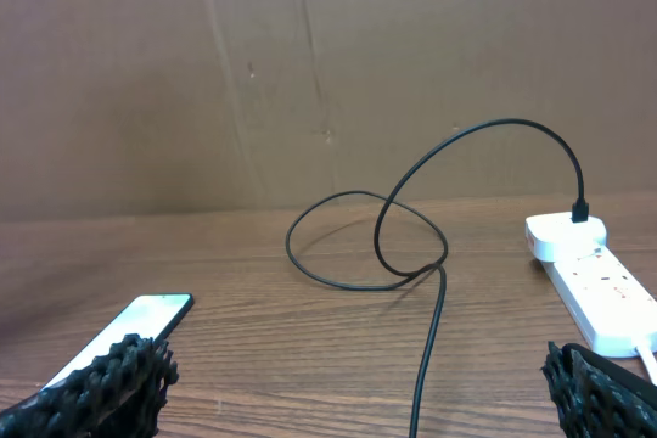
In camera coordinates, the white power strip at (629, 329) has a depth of 30.2 cm.
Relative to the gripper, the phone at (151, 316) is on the left.
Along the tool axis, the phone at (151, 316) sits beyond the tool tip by 26.6 cm.
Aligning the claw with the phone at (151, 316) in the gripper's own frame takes 23.1 cm to the left and 20.2 cm down.
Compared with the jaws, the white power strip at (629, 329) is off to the right.
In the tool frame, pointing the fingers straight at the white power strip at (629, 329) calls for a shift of 20.3 cm to the right and 13.3 cm down.
